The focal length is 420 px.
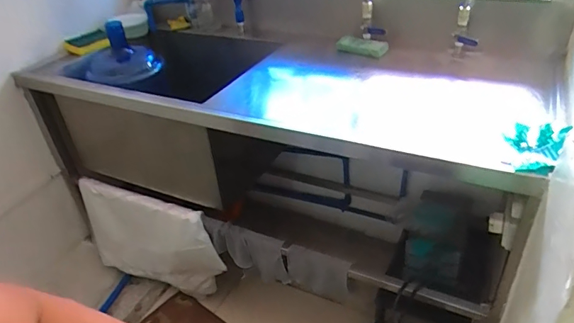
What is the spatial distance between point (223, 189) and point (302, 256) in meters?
0.57

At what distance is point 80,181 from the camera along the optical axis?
1434 millimetres

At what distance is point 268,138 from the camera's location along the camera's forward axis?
95.4 cm

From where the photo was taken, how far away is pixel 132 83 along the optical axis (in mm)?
1159

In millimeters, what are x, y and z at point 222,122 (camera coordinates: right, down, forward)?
(-144, -87, 956)

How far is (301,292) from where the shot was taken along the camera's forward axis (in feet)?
5.18

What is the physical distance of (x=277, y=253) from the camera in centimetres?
118.8

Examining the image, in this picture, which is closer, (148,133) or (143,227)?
(148,133)

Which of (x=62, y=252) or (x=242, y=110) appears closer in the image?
(x=242, y=110)

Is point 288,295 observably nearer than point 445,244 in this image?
No

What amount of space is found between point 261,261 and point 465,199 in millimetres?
674

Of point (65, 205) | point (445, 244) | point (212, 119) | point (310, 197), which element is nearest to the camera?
point (212, 119)

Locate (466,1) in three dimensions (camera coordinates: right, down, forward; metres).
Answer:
(0.472, -0.420, 1.115)

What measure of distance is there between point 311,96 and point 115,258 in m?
0.97

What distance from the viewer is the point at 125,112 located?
108.4 cm

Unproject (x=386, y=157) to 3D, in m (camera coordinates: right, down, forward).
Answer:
(0.199, -0.008, 0.848)

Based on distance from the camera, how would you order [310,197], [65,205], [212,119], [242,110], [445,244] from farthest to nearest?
[310,197] → [65,205] → [445,244] → [242,110] → [212,119]

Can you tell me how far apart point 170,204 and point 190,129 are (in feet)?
1.14

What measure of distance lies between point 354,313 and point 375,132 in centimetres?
66.4

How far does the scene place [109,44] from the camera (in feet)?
4.20

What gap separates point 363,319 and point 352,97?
0.81 metres

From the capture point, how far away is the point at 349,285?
1.13 meters

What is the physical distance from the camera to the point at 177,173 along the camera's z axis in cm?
139.1
